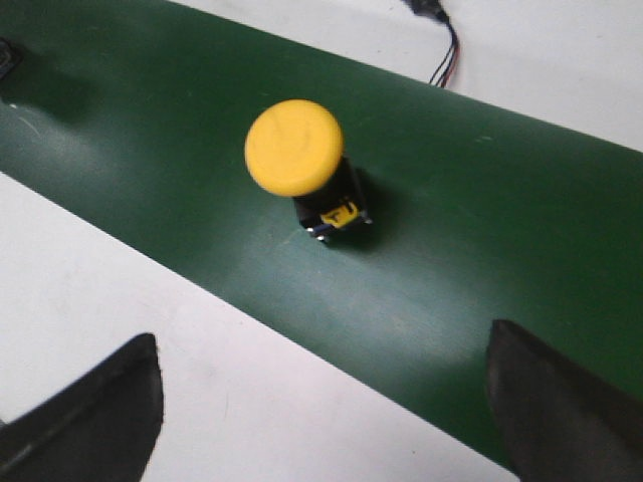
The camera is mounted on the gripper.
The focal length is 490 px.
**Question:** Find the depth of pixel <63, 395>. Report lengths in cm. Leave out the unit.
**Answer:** 8.7

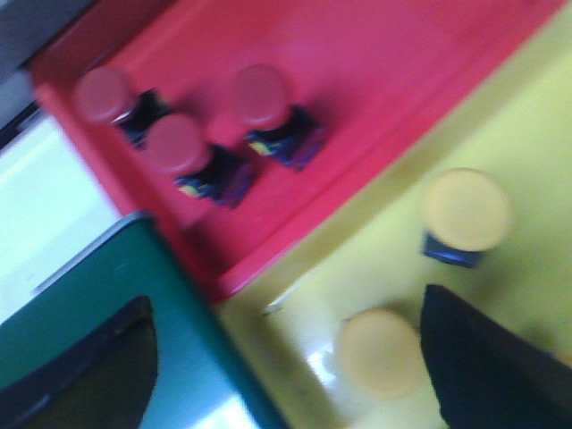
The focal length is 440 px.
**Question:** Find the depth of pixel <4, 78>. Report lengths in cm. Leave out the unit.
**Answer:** 32.1

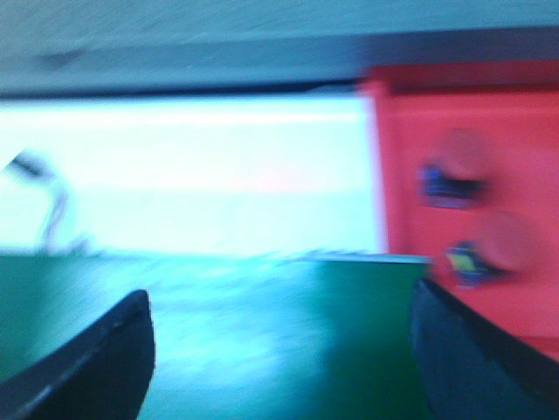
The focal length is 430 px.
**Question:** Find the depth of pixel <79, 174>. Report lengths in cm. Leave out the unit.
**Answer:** 38.9

